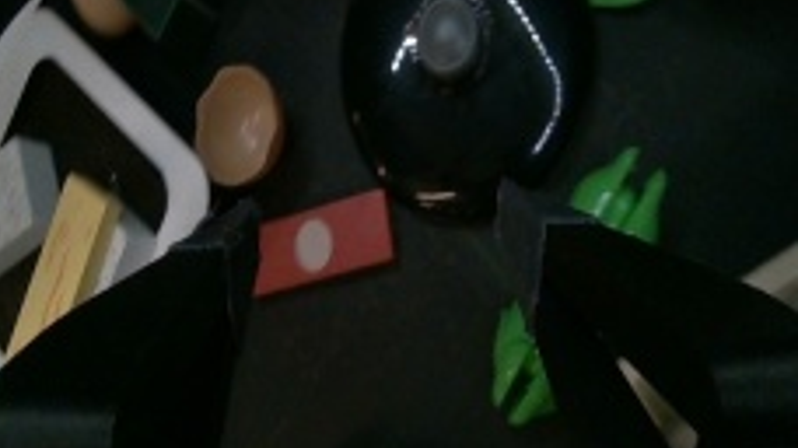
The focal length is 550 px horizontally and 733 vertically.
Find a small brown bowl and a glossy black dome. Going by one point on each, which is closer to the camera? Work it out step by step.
Small brown bowl: pixel (239, 131), depth ≈ 27.6 cm
Glossy black dome: pixel (467, 64), depth ≈ 22.4 cm
Compare the depths: 22.4 < 27.6
Closer: glossy black dome
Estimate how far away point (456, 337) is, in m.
0.24
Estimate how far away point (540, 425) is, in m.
0.23
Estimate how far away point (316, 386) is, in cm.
26.3
